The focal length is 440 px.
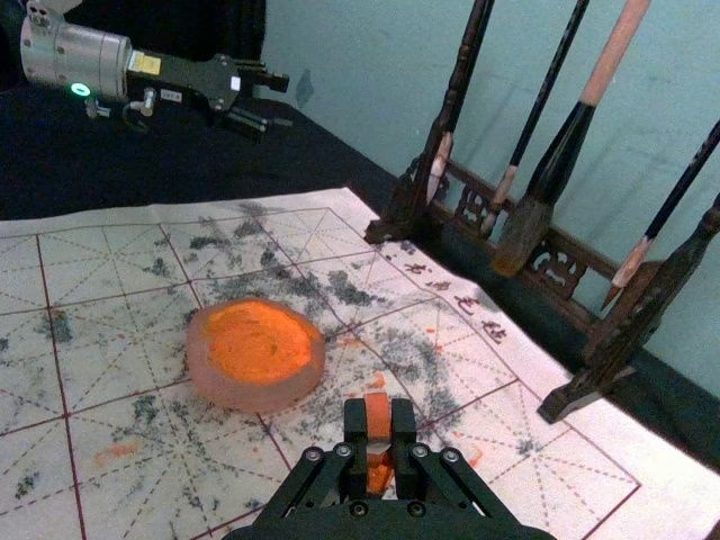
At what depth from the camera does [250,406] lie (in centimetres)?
27.1

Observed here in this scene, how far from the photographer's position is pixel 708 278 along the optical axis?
374 mm

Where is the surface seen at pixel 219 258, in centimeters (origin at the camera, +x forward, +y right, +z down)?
(40.6, -12.6, -1.1)

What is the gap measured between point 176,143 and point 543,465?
1.871 ft

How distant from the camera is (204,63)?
41.3cm

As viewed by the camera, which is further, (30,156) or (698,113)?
(30,156)

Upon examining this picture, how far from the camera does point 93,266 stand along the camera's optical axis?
35.7 cm

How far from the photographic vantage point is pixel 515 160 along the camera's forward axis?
361 millimetres

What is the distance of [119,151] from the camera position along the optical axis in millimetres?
543

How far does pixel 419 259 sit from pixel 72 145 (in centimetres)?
43.6

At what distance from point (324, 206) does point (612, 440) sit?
1.221ft

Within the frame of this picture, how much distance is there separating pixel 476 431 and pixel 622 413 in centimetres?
12.7

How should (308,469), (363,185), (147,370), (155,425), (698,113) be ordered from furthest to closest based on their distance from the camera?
(363,185) > (698,113) > (147,370) > (155,425) > (308,469)

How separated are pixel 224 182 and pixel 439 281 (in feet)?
0.93

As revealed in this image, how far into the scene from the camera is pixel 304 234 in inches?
18.56

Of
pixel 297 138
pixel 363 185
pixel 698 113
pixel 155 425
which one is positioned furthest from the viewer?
pixel 297 138

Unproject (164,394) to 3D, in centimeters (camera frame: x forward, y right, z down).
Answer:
(27.4, -11.9, 7.7)

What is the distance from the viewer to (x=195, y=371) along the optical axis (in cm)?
27.9

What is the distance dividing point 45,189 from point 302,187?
0.28 metres

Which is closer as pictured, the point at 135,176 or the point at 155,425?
the point at 155,425

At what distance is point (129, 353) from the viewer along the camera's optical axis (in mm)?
292

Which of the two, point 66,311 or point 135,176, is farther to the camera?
point 135,176

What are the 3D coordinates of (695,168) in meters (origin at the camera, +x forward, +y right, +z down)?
(0.257, 0.199, -0.060)
